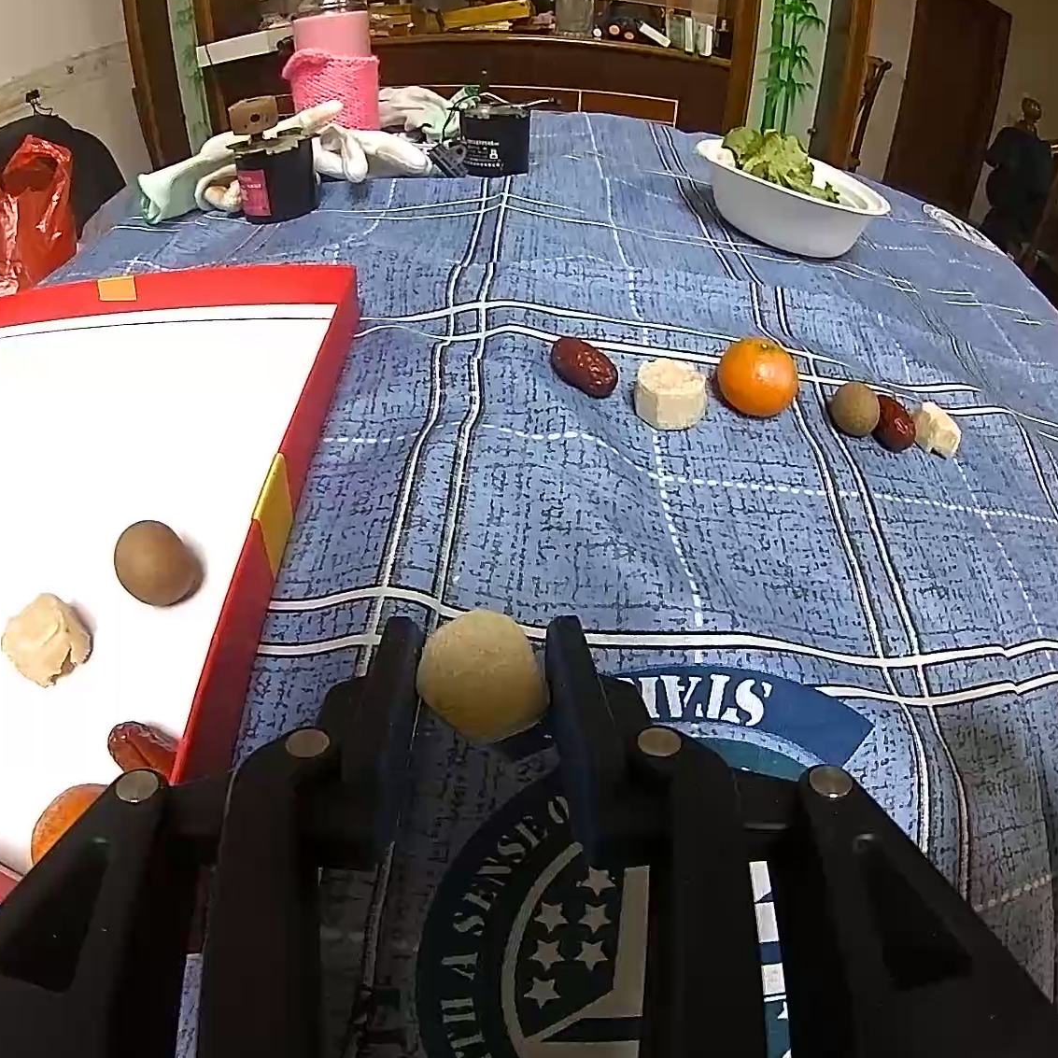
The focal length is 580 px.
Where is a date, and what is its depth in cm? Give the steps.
Location: (579, 360)
Opposite edges: (552, 348), (616, 384)
Apparent size = √((616 − 552)² + (384 − 348)²) = 73 px
Physical size ≈ 2.9 cm
Distance = focal length × physical size / apparent size = 580 × 2.9 / 73 = 23.0 cm
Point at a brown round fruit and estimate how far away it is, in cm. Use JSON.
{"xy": [153, 563], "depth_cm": 14.0}
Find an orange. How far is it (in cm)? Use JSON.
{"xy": [754, 373], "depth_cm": 20.2}
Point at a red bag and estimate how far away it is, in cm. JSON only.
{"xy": [29, 246], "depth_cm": 57.8}
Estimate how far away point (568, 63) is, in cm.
92.2
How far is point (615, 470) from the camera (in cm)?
18.8
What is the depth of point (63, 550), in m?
0.160
